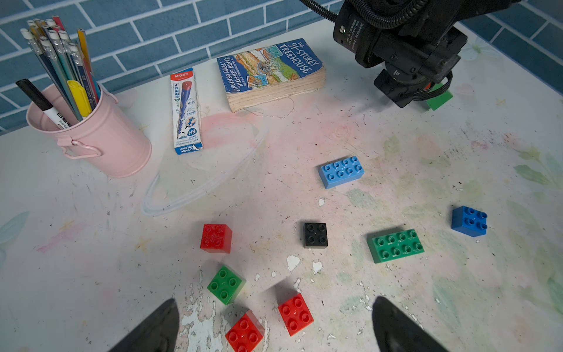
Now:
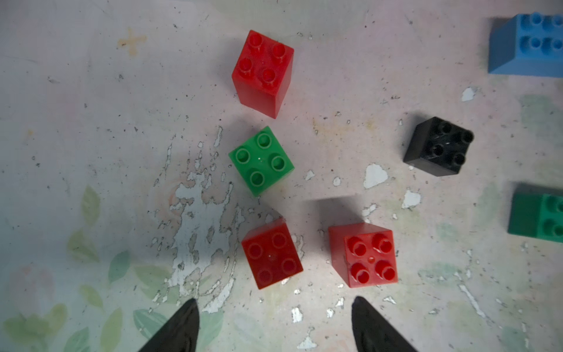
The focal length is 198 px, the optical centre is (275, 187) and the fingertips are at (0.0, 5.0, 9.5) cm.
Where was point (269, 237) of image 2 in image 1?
[238, 325]
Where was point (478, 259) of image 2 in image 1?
[368, 285]
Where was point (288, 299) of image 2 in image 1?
out of view
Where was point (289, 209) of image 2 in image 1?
[252, 302]
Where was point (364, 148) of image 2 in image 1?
[281, 249]
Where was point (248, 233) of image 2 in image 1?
[230, 329]
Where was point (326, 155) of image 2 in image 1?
[262, 261]
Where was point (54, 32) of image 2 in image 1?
[98, 255]
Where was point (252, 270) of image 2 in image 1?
[234, 349]
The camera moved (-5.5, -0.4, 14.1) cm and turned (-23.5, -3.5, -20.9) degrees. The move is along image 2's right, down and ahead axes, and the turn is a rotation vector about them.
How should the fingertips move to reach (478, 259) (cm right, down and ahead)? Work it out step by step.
Same point in image 1: (368, 285)
Lens distortion: small
Corrected for the turn = (368, 285) rotated by (23.5, 3.5, 20.9) degrees = (346, 224)
Shift in x = 346 - 478 = -132 px
Pixels from centre = 346 - 275 = 71 px
Depth = (focal length × move right - pixels from centre × move ahead) / shift = (198 × (-5.5) - 71 × 14.1) / (-132) = (-1089 - 1001.1) / (-132) = -2090.1 / (-132) = 15.8 cm
Right of the camera ≈ 16.3 cm
Down from the camera ≈ 5.3 cm
Offset = (right, down, depth) - fingertips = (16.3, 5.3, 15.8) - (0.0, 5.0, 9.5) = (16.3, 0.3, 6.3) cm
Would closing now pinch that exact spot? no
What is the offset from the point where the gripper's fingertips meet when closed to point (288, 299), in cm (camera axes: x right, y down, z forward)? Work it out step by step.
Same point in image 1: out of view, so can't triangulate
Depth by eye ≈ 16.3 cm
Right of the camera ≈ 1.1 cm
Down from the camera ≈ 8.5 cm
Offset = (right, down, depth) - fingertips = (1.1, 8.5, 16.3) - (0.0, 5.0, 9.5) = (1.1, 3.5, 6.8) cm
Would closing now pinch that exact spot? no
